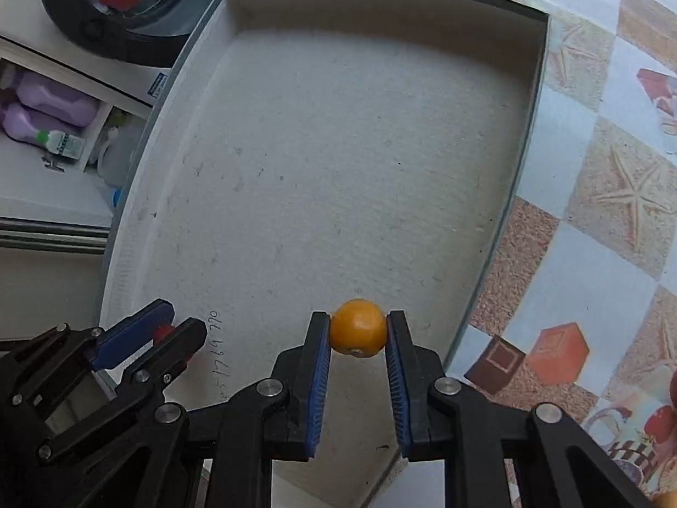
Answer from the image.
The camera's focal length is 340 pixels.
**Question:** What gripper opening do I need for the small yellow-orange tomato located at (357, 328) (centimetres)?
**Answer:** around 1.9cm

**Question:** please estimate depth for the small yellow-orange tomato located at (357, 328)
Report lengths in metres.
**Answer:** around 0.107m

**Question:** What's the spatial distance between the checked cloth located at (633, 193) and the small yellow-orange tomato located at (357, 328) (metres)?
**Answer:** around 0.148m

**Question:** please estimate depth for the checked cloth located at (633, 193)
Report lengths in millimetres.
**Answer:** around 125mm

